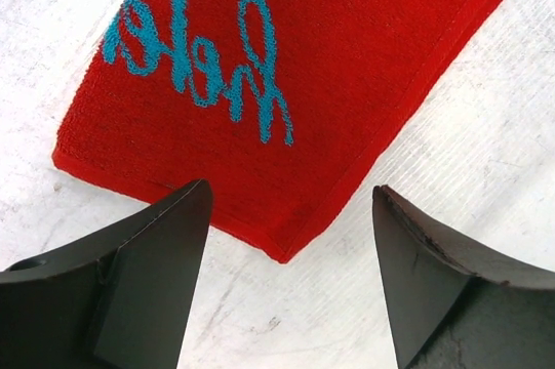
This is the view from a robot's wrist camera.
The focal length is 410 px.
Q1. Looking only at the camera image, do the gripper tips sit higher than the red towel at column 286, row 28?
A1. no

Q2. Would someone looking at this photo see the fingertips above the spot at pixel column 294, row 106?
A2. no

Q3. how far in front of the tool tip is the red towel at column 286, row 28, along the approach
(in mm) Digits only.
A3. 59

